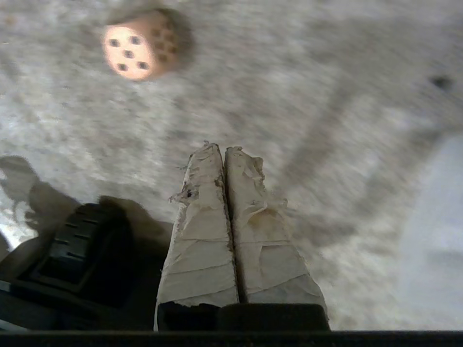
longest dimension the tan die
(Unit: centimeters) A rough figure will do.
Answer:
7 centimetres
